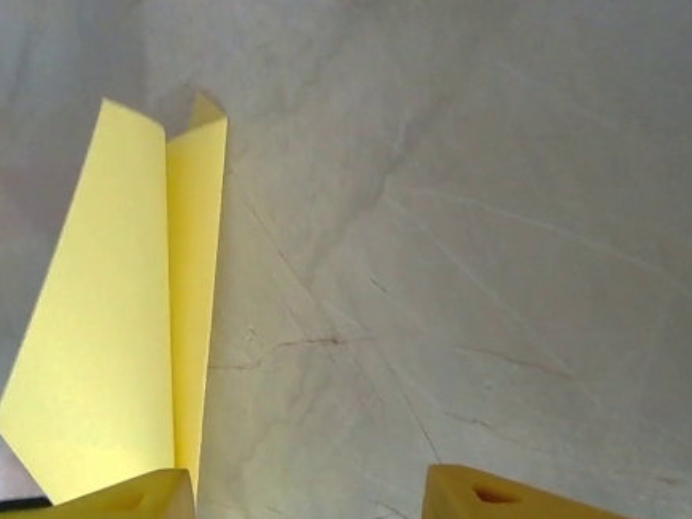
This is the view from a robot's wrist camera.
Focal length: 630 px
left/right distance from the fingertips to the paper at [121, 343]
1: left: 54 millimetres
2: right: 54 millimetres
1: left: 54 millimetres
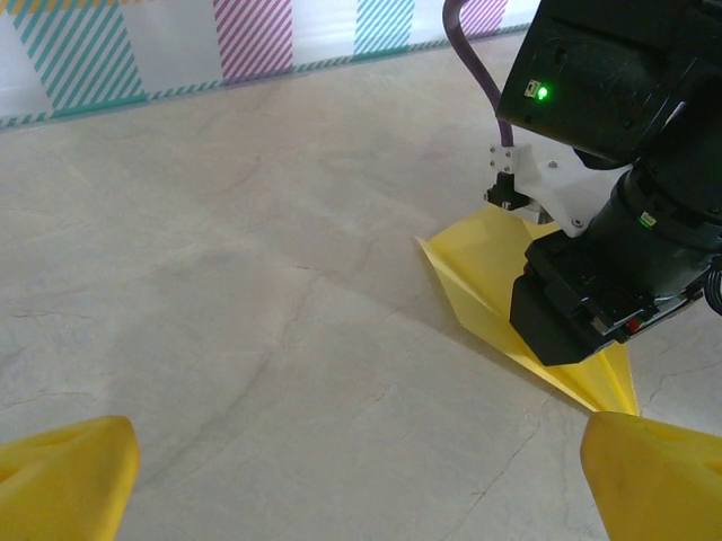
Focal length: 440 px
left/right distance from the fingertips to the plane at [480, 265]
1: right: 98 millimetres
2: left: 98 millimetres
1: right: 98 millimetres
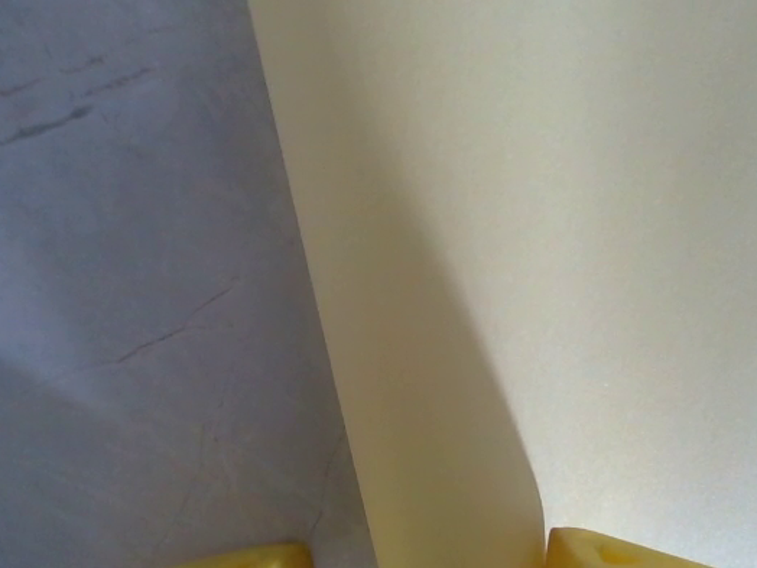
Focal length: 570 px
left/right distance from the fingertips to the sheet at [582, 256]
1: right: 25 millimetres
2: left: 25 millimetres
1: right: 25 millimetres
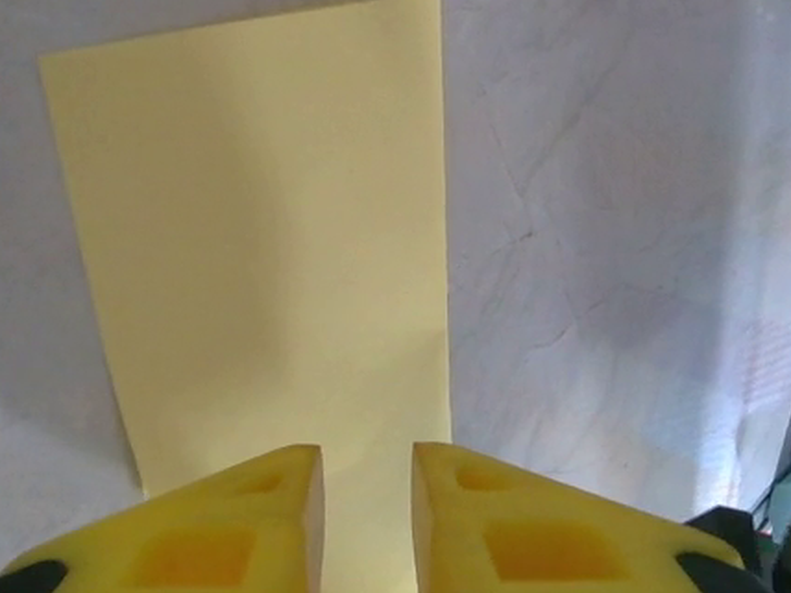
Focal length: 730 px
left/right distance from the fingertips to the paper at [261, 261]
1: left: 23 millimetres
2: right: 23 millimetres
1: left: 23 millimetres
